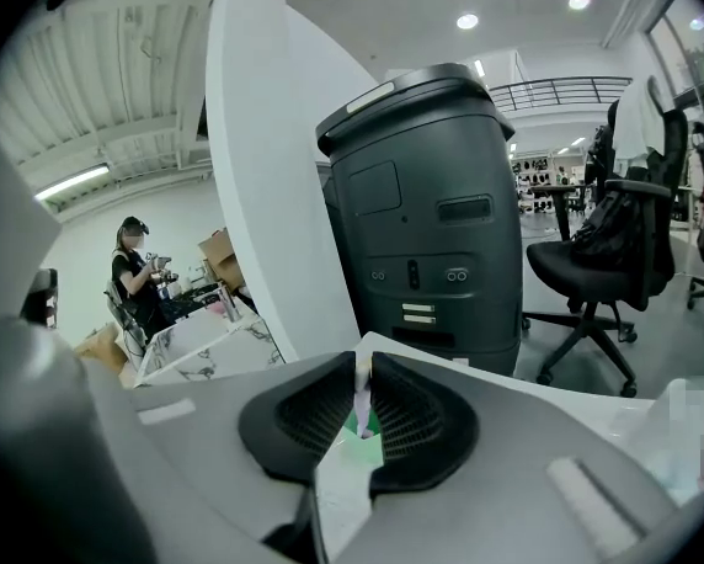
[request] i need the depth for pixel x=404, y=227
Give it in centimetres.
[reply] 45.7 centimetres
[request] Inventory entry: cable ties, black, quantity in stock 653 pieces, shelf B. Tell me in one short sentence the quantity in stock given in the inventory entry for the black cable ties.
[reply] The entry lists 653 pieces in stock.
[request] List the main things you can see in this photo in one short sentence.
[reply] I can see gripper jaws, a large dark plastic container, a black office chair with a light cloth on it, cardboard boxes, a marble-patterned surface and a person in a cap.
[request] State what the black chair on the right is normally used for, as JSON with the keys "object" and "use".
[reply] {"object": "black chair", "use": "sitting on, usually at a desk"}
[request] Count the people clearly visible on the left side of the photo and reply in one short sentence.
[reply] There is one person clearly visible on the left side.
